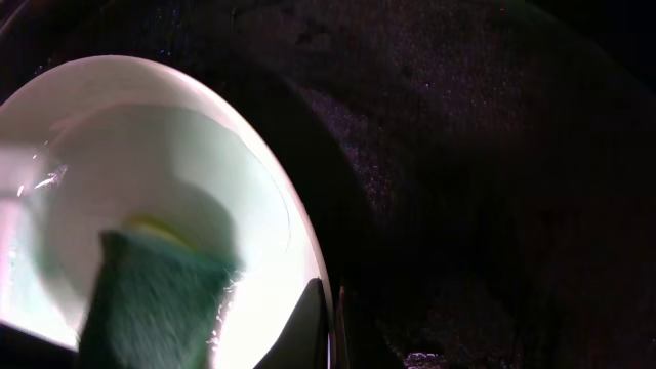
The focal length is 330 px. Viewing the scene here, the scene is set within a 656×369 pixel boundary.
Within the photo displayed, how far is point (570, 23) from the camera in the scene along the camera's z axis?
0.272 feet

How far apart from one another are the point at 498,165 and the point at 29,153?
0.600 ft

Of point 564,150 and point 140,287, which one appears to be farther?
point 140,287

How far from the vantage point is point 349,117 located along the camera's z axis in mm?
104

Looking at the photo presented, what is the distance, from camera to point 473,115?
91mm

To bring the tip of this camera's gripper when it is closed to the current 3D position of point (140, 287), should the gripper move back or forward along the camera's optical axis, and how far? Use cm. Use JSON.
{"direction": "forward", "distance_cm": 3.4}

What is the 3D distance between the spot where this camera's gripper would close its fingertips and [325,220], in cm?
2.5

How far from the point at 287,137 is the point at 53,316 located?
133mm

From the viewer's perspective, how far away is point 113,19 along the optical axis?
0.458 feet

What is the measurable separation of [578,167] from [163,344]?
0.475 ft

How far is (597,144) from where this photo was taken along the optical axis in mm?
81

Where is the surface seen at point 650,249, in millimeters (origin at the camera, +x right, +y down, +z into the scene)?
(76, 16, 77)

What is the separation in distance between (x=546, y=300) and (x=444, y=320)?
26mm

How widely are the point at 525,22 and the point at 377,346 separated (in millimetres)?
88

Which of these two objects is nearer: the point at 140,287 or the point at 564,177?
the point at 564,177

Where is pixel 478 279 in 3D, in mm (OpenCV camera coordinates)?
(42, 26, 90)

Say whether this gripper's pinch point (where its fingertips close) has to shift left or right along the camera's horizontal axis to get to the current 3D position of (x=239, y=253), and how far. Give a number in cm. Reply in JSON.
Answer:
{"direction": "left", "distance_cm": 2.9}

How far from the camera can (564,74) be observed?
84 millimetres

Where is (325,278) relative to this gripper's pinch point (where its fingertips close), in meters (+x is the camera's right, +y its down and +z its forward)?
(0.000, -0.006, 0.004)

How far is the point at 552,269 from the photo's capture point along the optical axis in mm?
84

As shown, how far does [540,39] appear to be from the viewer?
0.280 ft

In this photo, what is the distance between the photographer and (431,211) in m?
0.095

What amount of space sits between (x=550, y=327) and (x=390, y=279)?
1.65 inches

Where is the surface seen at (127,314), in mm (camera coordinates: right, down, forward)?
(-78, 52, 130)

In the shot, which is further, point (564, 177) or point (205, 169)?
point (205, 169)
